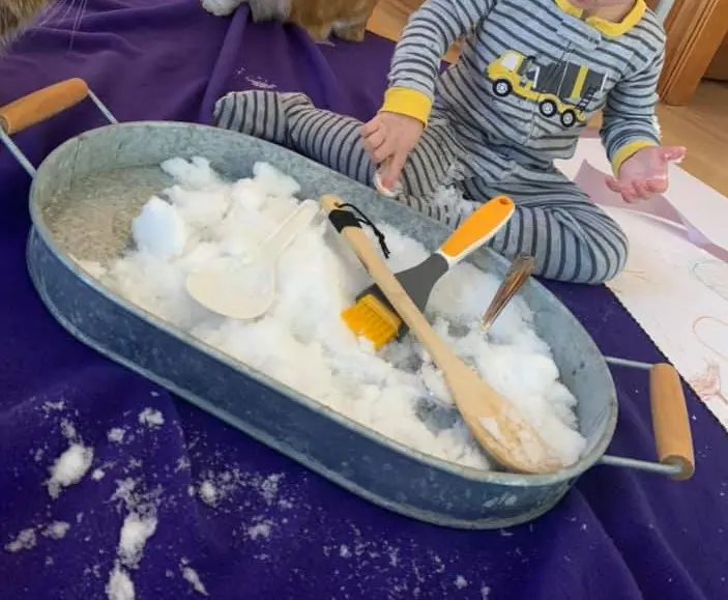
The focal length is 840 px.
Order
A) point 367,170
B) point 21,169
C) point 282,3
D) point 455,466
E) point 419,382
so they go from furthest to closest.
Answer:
point 282,3, point 367,170, point 21,169, point 419,382, point 455,466

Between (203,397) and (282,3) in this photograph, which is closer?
(203,397)

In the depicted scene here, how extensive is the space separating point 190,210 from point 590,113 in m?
0.45

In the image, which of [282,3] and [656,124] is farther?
[282,3]

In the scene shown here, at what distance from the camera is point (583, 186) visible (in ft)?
3.53

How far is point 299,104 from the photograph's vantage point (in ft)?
2.95

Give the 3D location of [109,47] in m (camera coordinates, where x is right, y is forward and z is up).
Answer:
(-0.30, 0.98, 0.29)

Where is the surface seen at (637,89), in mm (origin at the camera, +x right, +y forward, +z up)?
(280, 865, 216)

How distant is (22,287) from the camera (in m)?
0.59

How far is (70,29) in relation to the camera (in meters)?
0.96

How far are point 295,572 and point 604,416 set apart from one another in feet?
0.71

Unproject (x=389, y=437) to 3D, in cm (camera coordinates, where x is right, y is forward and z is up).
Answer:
(2, 50, -8)

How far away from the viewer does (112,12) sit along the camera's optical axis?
1027 millimetres

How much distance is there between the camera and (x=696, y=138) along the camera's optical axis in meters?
1.56

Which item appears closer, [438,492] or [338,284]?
[438,492]

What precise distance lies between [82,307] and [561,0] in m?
0.54

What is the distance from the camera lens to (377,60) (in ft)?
4.00

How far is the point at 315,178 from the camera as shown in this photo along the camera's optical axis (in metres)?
0.71

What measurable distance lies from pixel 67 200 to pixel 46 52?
37 cm

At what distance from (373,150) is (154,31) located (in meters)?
0.51

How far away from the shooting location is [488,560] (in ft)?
1.69

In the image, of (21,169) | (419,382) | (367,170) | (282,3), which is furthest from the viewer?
(282,3)

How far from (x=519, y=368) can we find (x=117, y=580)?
303 mm
